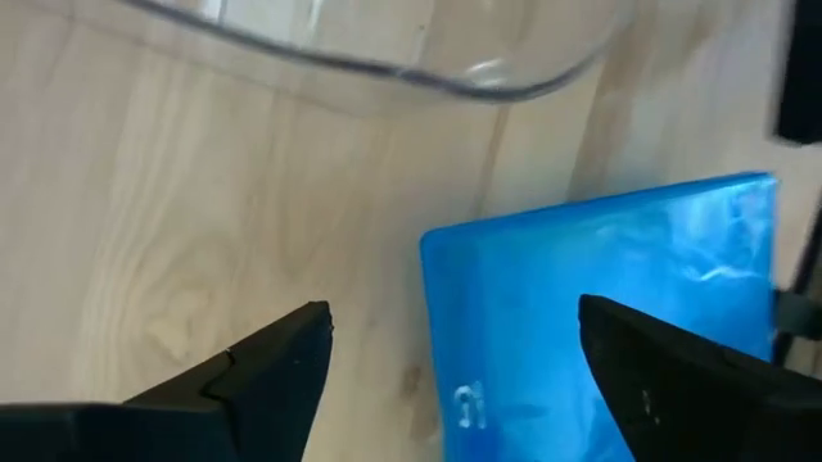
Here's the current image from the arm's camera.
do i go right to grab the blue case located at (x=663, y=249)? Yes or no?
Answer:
Yes
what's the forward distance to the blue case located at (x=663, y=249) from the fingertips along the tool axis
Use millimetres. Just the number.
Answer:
77
